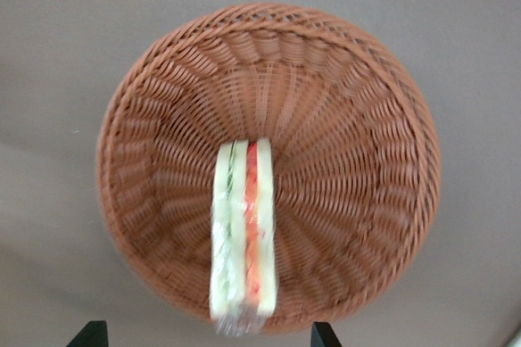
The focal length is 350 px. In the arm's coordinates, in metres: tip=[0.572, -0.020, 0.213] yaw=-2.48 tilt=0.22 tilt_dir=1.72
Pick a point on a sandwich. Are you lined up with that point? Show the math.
Sandwich: at (242, 236)
Where the gripper would land: (237, 231)
Error right in the picture ≈ 0.003 m
Error up in the picture ≈ -0.004 m
Picture right, in the arm's axes = (cos(yaw), sin(yaw)) = (cos(-2.48), sin(-2.48)) = (-0.789, -0.614)
Picture up, in the arm's axes = (-sin(yaw), cos(yaw)) = (0.614, -0.789)
Move = error right × picture right + error up × picture up = 0.003 × (-0.789, -0.614) + (-0.004) × (0.614, -0.789) = (-0.005, 0.001) m
New position = tip + move = (0.572, -0.020) + (-0.005, 0.001) = (0.567, -0.019) m
Length of the move = √((-0.005)² + 0.001²) = 0.005 m
Lined up (within 0.02 m)? 0.005 < 0.02, so yes
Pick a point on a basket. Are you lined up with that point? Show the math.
Basket: at (351, 158)
Where the gripper would land: (237, 231)
Error right in the picture ≈ 0.099 m
Error up in the picture ≈ 0.043 m
Picture right, in the arm's axes = (cos(yaw), sin(yaw)) = (cos(-2.48), sin(-2.48)) = (-0.789, -0.614)
Picture up, in the arm's axes = (-sin(yaw), cos(yaw)) = (0.614, -0.789)
Move = error right × picture right + error up × picture up = 0.099 × (-0.789, -0.614) + 0.043 × (0.614, -0.789) = (-0.052, -0.095) m
New position = tip + move = (0.572, -0.020) + (-0.052, -0.095) = (0.520, -0.115) m
Length of the move = √((-0.052)² + (-0.095)²) = 0.108 m
Lined up (within 0.02 m)? 0.108 ≥ 0.02, so no
